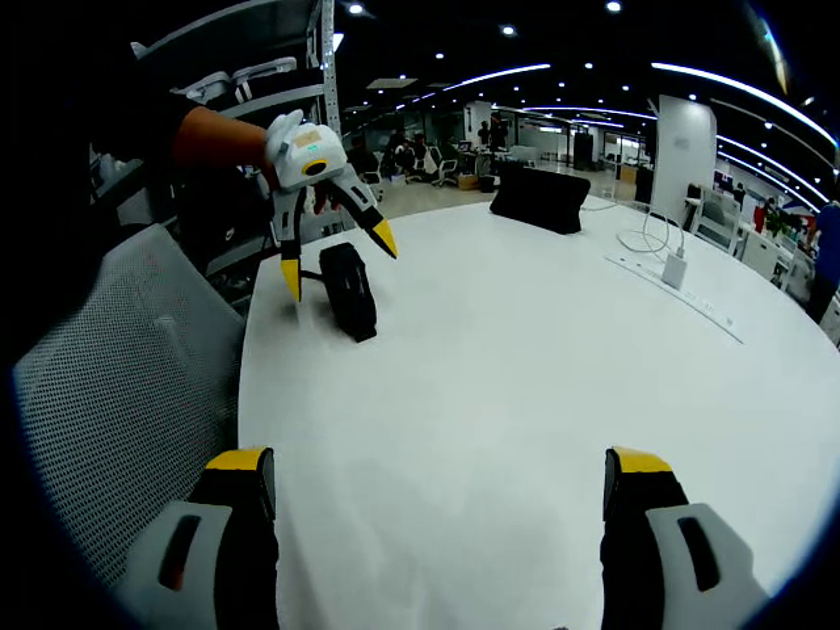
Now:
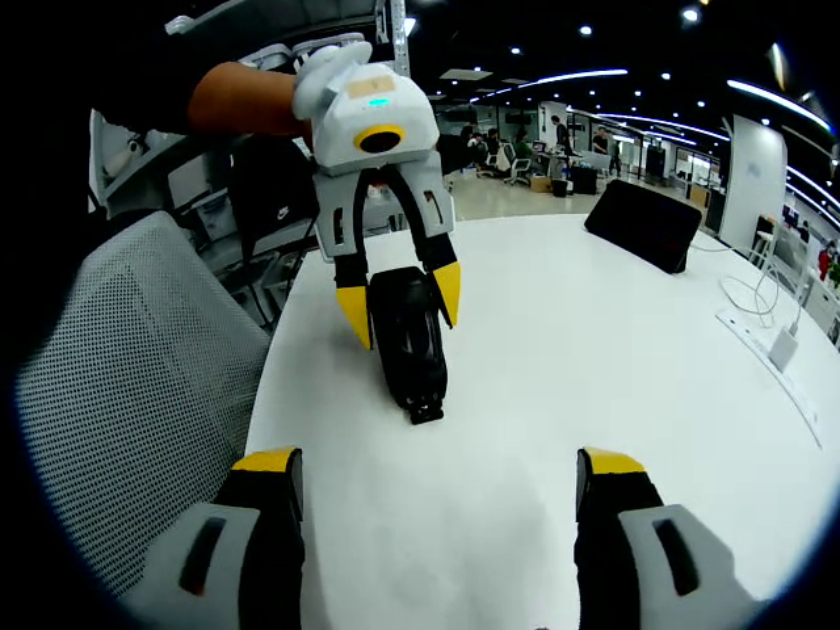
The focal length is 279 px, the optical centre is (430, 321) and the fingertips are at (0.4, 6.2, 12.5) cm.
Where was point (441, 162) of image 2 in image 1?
[356, 170]
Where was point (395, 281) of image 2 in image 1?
[336, 254]
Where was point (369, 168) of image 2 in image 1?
[311, 184]
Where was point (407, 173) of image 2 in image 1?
[336, 182]
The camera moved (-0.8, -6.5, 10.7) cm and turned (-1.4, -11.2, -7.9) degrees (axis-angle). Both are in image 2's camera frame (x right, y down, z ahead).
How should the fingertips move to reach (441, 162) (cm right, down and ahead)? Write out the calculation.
Same point in image 1: (356, 170)
Lens distortion: too large to triangulate
Depth by eye ~ 17.6 cm
Right of the camera ~ 0.8 cm
Down from the camera ~ -11.4 cm
Offset = (right, down, depth) - fingertips = (0.8, -11.4, 17.6) - (0.4, 6.2, 12.5) = (0.4, -17.6, 5.1) cm
Would the fingertips close on that exact spot? no
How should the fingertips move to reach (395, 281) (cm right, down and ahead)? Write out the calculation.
Same point in image 1: (336, 254)
Lens distortion: too large to triangulate
Depth by eye ~ 18.3 cm
Right of the camera = (x - centre x) * depth / focal length = (395 - 430) * 18.3 / 279 = -2.3 cm
Down from the camera = (y - centre y) * depth / focal length = (281 - 321) * 18.3 / 279 = -2.6 cm
Offset = (right, down, depth) - fingertips = (-2.3, -2.6, 18.3) - (0.4, 6.2, 12.5) = (-2.7, -8.8, 5.8) cm
Would the fingertips close on that exact spot? no
